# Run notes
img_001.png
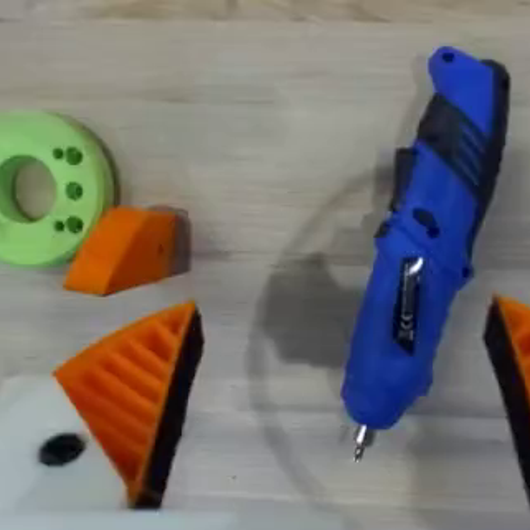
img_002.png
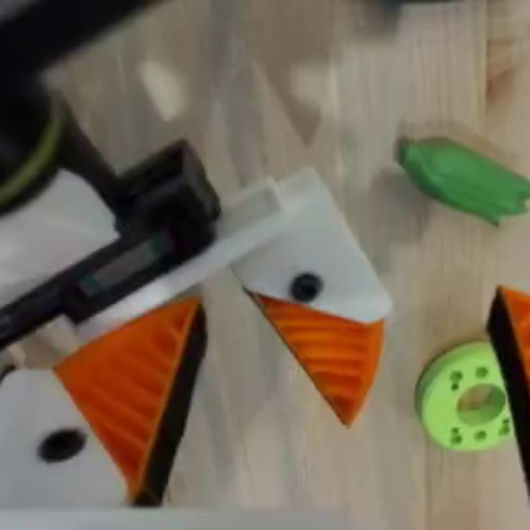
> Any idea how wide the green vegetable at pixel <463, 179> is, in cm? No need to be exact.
4
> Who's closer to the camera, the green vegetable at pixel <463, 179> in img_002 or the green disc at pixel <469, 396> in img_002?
green vegetable
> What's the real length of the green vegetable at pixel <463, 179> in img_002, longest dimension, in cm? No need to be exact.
9
